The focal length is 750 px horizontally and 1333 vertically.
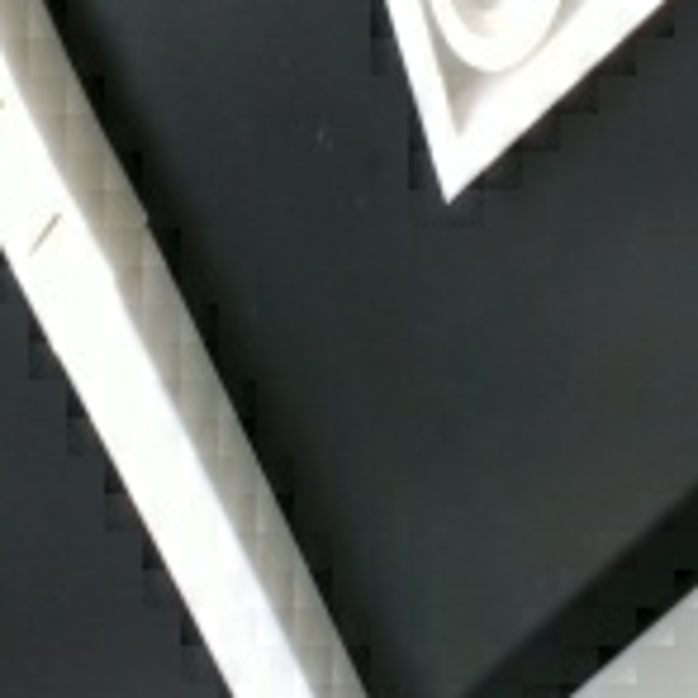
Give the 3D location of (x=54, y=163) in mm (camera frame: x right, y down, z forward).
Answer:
(-72, -26, 185)

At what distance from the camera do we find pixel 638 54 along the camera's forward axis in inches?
7.87

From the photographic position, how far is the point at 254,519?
0.712 ft

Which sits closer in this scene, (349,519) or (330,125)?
(330,125)

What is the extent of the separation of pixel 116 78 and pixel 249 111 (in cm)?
3.7

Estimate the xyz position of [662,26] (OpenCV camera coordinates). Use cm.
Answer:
(8.1, -4.7, 19.8)

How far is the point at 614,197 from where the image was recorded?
0.208 m

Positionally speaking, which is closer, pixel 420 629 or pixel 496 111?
pixel 496 111

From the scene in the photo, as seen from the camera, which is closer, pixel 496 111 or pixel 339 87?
pixel 496 111

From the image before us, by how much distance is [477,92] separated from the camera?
0.585 ft

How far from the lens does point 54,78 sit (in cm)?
19.7

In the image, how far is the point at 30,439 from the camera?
23.4 centimetres

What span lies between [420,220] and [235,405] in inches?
2.52

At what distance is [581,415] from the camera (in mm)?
223

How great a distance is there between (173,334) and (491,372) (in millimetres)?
92

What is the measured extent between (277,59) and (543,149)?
74mm

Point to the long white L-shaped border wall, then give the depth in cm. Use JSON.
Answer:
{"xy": [182, 410], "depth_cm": 20.3}

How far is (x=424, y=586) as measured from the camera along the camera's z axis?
0.238 m
